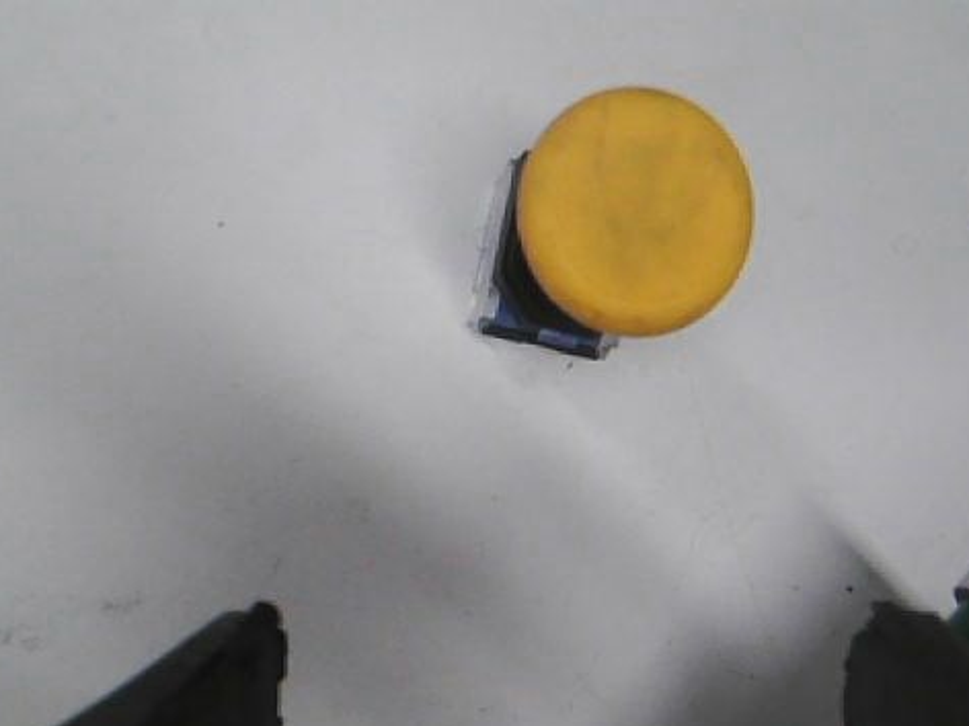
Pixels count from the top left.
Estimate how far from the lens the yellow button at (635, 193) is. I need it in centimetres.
15.5 centimetres
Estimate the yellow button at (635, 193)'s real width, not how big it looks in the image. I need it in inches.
1.5 inches
